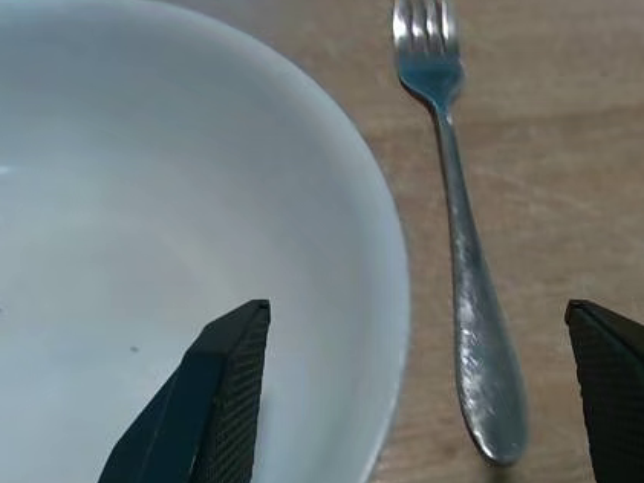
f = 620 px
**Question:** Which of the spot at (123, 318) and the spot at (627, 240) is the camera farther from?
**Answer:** Probably the spot at (627, 240).

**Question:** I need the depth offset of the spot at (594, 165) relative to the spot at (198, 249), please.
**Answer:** About 3.2 cm further away.

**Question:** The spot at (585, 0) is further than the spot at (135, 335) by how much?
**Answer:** It's 8.3 cm farther away.

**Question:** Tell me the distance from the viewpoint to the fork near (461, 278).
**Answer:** The fork near (461, 278) sits about 16.3 cm away.

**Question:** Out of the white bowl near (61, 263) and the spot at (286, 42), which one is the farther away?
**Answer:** Farther: the spot at (286, 42)

